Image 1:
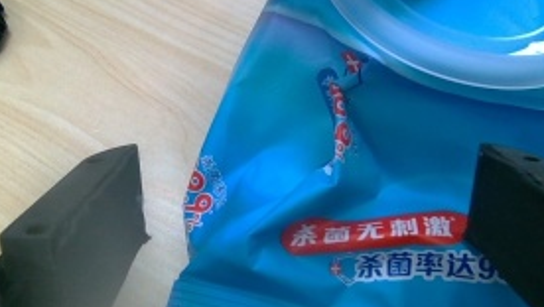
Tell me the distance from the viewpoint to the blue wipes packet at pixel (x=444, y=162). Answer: The blue wipes packet at pixel (x=444, y=162) sits about 11.6 cm away.
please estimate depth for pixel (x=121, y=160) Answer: The depth is 8.7 cm.
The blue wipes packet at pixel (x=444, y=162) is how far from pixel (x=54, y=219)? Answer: Around 9.5 cm.
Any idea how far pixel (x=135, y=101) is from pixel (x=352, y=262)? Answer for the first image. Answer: roughly 12.3 cm
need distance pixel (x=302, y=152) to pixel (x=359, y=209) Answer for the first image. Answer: My estimate is 2.1 cm.
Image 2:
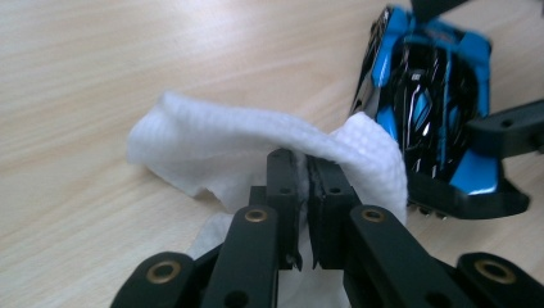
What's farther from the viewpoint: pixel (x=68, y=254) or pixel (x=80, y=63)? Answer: The farther one is pixel (x=80, y=63).
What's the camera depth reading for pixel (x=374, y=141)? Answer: About 8.6 cm.
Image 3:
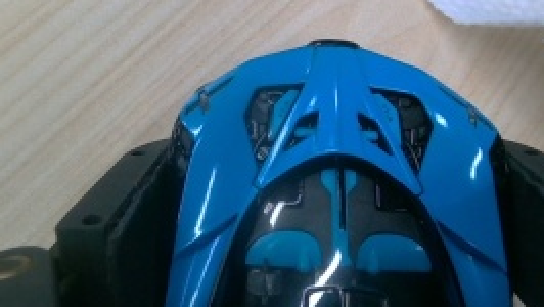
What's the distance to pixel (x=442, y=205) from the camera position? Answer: 7.2 cm from the camera.
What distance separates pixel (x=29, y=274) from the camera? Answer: About 6.2 cm from the camera.
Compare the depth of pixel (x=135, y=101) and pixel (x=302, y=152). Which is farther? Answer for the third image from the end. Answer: Pixel (x=135, y=101) is the more distant one.
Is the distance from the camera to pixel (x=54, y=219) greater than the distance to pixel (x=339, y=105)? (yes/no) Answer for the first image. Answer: no
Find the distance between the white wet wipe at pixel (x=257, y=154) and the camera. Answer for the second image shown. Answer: Estimated at 9.3 cm.
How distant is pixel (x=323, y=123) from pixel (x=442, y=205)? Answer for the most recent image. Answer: About 2.4 cm.
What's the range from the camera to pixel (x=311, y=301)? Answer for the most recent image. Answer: That's 6.6 cm.
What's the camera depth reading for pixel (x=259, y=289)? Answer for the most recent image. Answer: The camera is 6.9 cm from pixel (x=259, y=289).
